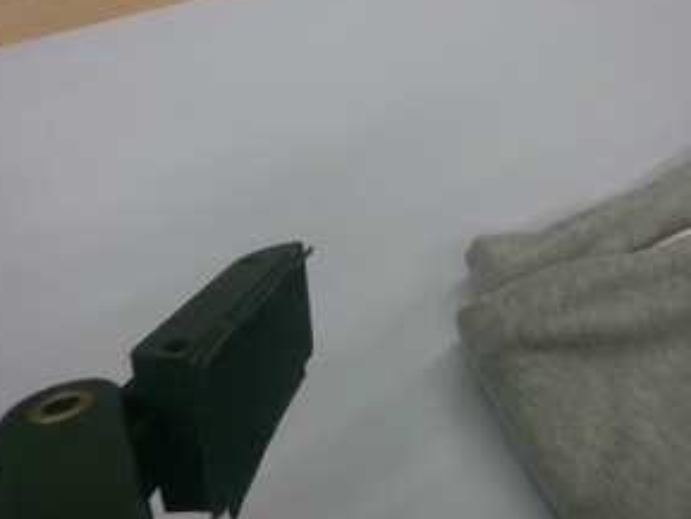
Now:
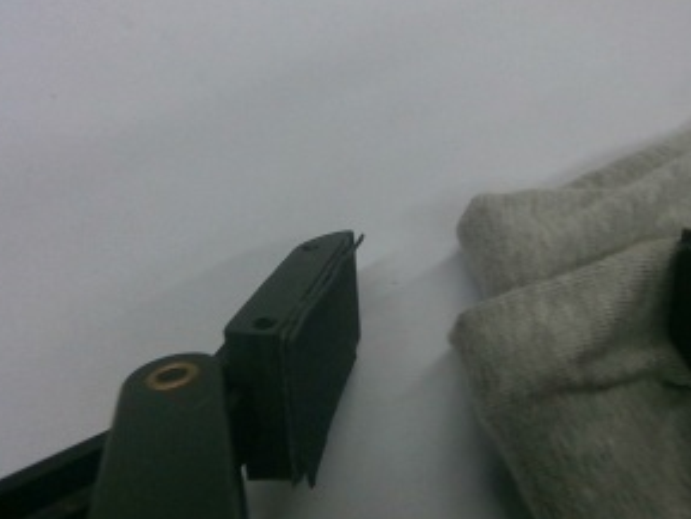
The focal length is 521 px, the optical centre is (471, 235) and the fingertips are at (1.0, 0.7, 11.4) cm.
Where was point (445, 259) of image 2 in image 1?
[458, 283]
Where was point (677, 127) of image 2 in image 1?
[621, 189]
